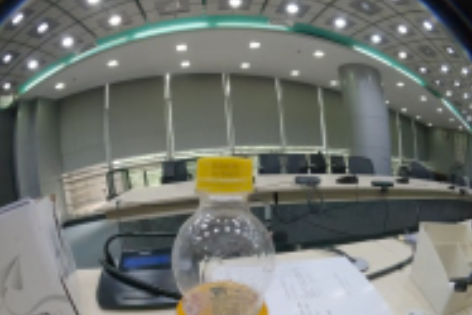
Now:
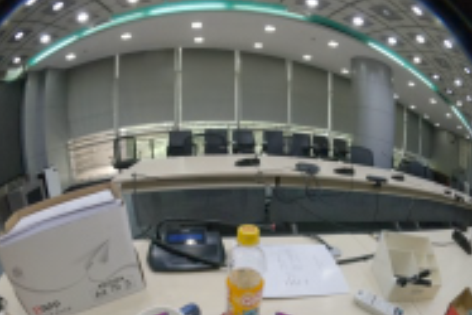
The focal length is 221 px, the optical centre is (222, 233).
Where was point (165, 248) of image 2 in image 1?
[117, 276]
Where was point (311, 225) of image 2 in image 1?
[318, 244]
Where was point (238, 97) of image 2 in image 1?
[230, 121]
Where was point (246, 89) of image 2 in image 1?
[237, 113]
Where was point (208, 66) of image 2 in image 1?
[197, 92]
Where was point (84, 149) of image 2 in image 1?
[79, 184]
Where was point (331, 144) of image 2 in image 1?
[329, 161]
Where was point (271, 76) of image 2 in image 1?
[261, 98]
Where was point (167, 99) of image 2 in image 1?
[159, 129]
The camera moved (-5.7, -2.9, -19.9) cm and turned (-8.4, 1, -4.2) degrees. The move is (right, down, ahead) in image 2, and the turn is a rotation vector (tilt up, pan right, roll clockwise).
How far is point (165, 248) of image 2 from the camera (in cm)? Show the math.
Match in image 1: (117, 276)
Lens distortion: too large to triangulate
Depth ≈ 57.8 cm
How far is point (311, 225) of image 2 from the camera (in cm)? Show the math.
Match in image 1: (318, 244)
Lens distortion: too large to triangulate
Depth ≈ 201.9 cm
